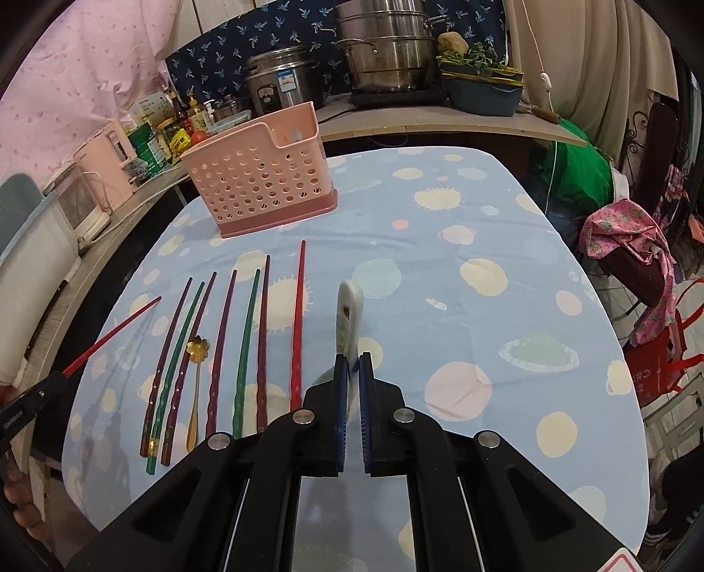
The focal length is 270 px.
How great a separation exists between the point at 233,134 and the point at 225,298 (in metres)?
0.195

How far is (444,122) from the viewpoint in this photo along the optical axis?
493 millimetres

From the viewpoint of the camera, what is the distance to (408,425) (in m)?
0.067

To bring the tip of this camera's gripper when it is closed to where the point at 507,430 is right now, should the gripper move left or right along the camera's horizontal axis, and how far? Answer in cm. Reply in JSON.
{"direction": "right", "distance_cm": 10.3}

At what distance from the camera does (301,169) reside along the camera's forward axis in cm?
30.9

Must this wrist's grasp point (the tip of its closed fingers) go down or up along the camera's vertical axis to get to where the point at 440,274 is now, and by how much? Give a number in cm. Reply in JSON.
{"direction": "up", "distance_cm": 5.6}

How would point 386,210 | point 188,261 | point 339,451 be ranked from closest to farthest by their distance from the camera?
point 339,451, point 386,210, point 188,261

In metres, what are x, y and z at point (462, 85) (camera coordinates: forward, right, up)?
(0.483, 0.268, 0.520)

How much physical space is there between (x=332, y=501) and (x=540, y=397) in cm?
16.3

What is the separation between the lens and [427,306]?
0.742ft

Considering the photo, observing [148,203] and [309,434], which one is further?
[148,203]

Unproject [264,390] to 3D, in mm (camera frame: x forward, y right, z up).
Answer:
(204, -73, -77)

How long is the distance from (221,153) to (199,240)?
0.172 meters

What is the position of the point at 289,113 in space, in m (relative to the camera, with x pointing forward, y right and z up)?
(0.296, -0.085, 0.241)

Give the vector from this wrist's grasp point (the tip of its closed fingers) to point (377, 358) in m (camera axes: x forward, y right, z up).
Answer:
(0.076, 0.017, -0.012)

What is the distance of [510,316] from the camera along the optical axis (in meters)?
0.203

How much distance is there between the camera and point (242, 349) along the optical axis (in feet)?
0.768

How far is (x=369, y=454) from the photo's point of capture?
0.062 meters

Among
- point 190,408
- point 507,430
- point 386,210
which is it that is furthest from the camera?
point 386,210

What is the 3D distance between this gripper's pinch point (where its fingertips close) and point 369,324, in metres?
0.099

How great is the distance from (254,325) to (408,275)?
0.505ft

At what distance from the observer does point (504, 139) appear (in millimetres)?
559

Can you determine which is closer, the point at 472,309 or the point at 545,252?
the point at 472,309

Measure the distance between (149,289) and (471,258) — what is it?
1.453ft

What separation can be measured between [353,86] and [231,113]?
0.516m

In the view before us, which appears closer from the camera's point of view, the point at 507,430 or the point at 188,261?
the point at 507,430

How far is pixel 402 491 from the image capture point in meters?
0.139
